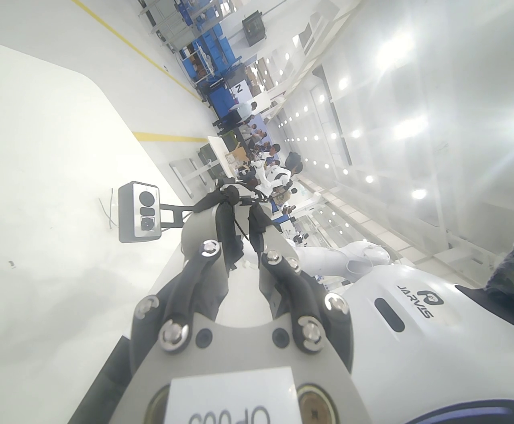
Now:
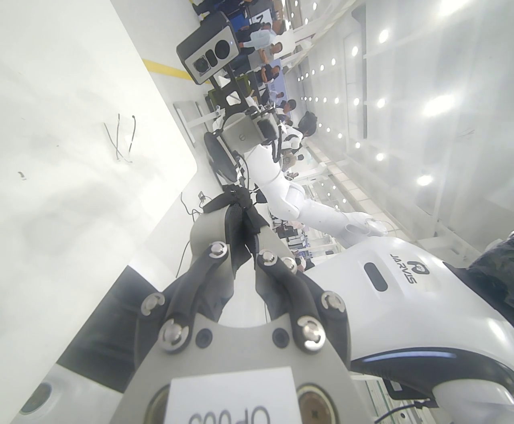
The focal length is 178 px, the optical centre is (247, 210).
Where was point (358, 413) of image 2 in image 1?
on the gripper
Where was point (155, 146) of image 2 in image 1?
hidden
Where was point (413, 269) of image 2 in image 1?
[425, 300]
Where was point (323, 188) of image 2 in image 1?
[323, 216]
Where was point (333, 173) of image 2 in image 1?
[329, 200]
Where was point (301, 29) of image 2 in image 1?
[274, 90]
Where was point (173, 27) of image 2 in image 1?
[166, 104]
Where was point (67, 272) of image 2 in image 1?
[48, 364]
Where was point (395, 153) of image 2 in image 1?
[382, 174]
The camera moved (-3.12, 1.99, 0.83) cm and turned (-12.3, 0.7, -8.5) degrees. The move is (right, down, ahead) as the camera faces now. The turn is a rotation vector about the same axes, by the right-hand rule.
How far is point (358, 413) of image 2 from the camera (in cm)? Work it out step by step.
Same point in image 1: it moves with the camera, so can't triangulate
Estimated depth: about 4.6 cm
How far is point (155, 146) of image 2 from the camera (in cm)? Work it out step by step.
Same point in image 1: hidden, so can't triangulate
Estimated depth: about 53.8 cm
